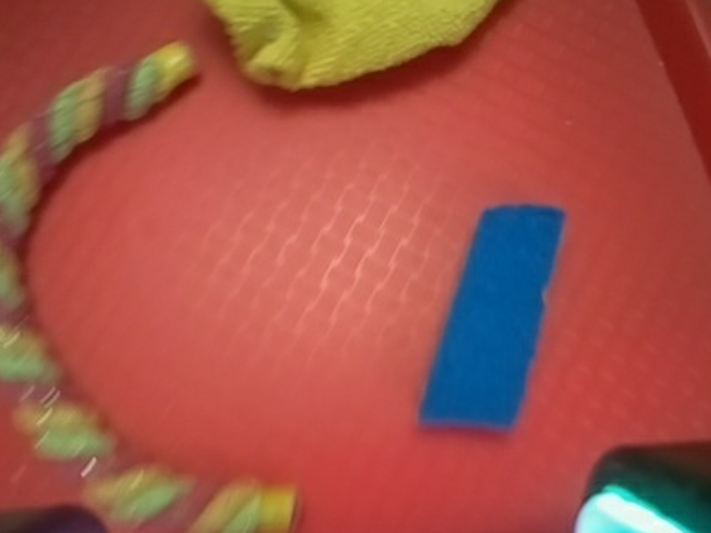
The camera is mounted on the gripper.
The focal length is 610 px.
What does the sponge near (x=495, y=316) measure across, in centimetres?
2.7 centimetres

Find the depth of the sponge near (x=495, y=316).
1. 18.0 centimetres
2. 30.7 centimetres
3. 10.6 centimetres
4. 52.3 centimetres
1

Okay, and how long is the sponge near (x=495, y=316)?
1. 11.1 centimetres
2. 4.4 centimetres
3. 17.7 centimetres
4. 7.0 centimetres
4

